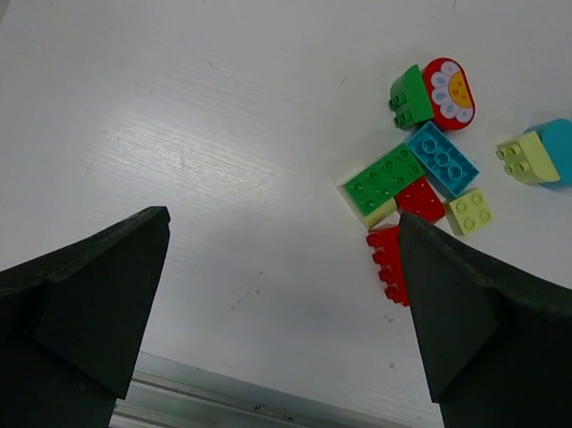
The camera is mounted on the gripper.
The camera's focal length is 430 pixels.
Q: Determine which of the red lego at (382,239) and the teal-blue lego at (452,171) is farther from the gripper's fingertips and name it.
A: teal-blue lego
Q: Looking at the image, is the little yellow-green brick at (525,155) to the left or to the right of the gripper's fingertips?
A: right
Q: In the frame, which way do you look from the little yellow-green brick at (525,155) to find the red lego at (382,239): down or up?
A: down
